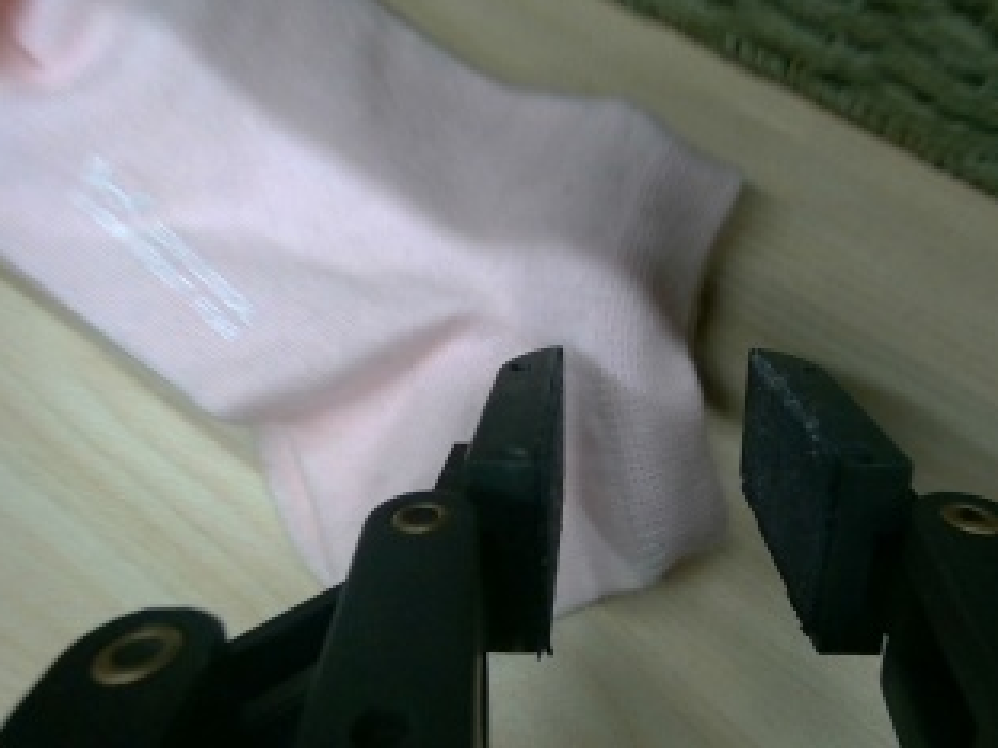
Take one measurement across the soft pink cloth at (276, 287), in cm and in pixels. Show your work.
Real span ≈ 11.2 cm
Opposite edges: (29, 276), (691, 306)
Apparent span = √((691 - 29)² + (306 - 276)²) = 663 px
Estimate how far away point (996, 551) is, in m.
0.064
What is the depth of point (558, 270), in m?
0.101
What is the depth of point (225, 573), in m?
0.128
